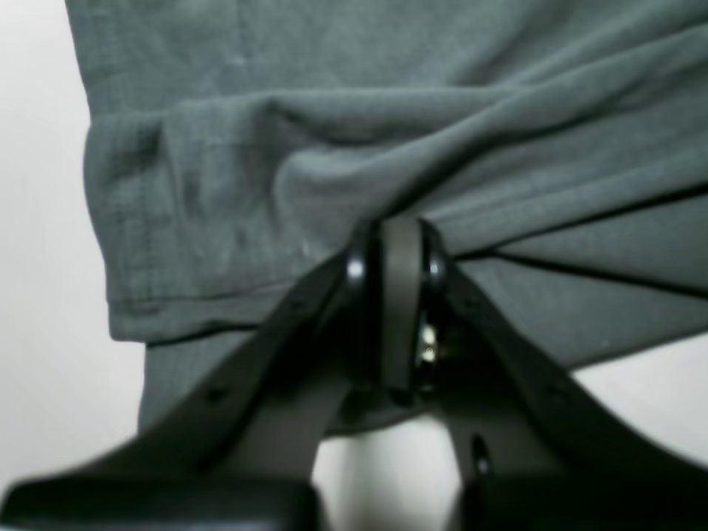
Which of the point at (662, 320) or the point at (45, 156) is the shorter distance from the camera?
the point at (662, 320)
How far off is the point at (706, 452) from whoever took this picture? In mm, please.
115 mm
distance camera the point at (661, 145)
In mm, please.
110 mm
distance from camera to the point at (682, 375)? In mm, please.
117 mm
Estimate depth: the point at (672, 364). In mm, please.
118 mm
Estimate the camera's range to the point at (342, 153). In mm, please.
134 mm
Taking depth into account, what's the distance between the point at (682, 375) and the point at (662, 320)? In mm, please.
20 mm
